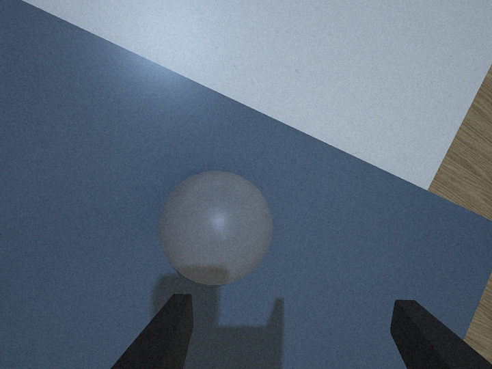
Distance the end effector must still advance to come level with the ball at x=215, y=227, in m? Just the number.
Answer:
0.057
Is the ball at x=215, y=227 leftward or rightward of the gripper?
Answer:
left
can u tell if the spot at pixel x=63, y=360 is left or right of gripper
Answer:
left
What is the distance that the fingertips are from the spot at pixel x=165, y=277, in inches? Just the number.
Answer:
5.5
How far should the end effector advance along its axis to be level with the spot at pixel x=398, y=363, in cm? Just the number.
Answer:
13.4
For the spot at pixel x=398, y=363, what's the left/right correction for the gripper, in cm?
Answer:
11.3 to the right
